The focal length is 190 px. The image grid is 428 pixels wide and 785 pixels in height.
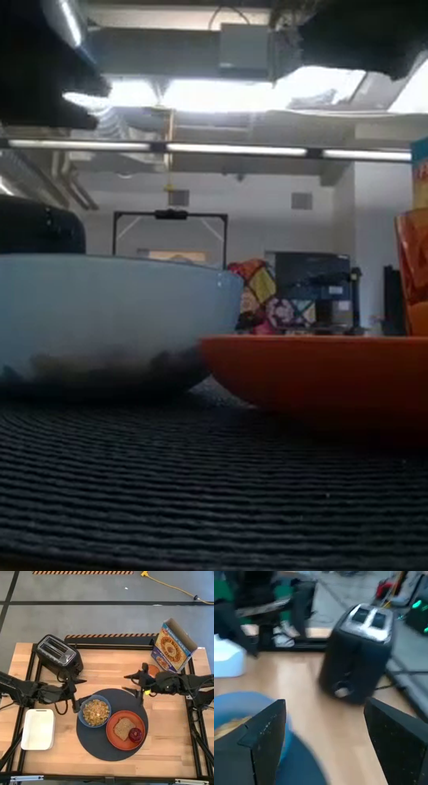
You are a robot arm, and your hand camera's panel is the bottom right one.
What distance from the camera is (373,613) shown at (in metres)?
0.521

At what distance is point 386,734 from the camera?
8.5 cm

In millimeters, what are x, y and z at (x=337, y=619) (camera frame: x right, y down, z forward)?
(257, -949, 3174)

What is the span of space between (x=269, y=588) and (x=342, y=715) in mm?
316

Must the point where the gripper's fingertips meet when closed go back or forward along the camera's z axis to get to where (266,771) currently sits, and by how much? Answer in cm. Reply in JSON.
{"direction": "back", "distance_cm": 3.8}

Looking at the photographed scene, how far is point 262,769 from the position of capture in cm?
6.8

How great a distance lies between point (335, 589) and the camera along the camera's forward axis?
4.643 metres

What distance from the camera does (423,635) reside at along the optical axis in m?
3.368

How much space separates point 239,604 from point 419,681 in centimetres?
233.8

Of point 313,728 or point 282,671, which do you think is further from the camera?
point 282,671

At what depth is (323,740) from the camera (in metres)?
0.402

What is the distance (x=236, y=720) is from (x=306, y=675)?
9.77 inches

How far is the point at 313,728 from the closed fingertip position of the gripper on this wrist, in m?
0.325

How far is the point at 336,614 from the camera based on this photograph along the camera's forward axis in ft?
11.051

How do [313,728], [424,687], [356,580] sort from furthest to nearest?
1. [356,580]
2. [424,687]
3. [313,728]

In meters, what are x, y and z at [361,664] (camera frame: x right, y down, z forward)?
(0.084, -0.028, 0.416)

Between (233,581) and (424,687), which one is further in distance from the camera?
(424,687)

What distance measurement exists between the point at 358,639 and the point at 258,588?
216mm

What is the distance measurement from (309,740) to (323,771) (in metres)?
0.066

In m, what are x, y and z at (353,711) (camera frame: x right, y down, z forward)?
(0.079, 0.082, 0.482)

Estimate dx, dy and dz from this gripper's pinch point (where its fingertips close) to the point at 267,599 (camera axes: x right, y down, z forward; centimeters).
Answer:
(-7.9, -13.4, 16.8)

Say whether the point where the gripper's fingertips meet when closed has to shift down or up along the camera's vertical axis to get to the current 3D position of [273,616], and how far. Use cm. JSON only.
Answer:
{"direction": "up", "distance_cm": 11.3}

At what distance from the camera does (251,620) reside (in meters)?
0.280

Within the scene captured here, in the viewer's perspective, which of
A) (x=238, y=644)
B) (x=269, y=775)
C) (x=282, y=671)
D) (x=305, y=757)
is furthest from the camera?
(x=282, y=671)

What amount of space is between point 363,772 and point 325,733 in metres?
0.103

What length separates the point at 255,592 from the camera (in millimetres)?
268

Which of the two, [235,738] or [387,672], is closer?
[235,738]
